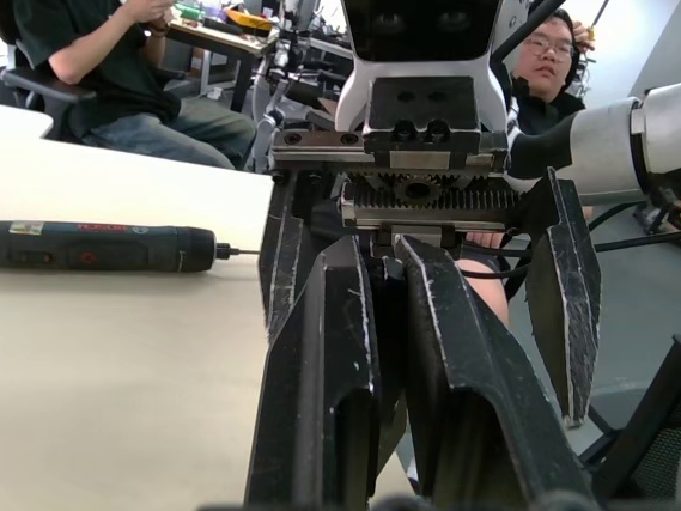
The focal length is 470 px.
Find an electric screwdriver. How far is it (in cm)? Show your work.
Position in the image: (90, 245)
Edge pixels: (106, 270), (107, 223)
Span in pixels = sqrt((107 - 106)^2 + (270 - 223)^2) = 47 px
Real span ≈ 3.8 cm
Depth = focal length * real span / span in pixels = 470 * 3.8 / 47 = 38.0 cm
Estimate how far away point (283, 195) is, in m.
0.152
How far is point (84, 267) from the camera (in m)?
0.376
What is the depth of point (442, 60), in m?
0.138
